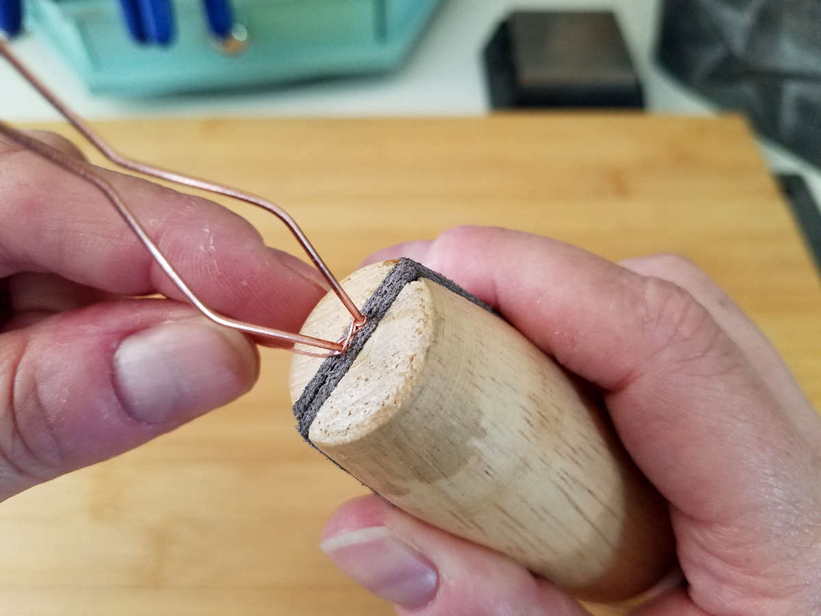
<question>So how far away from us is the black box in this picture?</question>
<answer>roughly 365 millimeters</answer>
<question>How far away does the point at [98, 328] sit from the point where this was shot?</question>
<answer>roughly 227 millimeters</answer>
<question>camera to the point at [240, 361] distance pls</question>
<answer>roughly 231 millimeters</answer>
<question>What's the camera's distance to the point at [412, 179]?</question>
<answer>roughly 332 millimeters</answer>
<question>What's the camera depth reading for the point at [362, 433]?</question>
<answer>roughly 183 millimeters</answer>
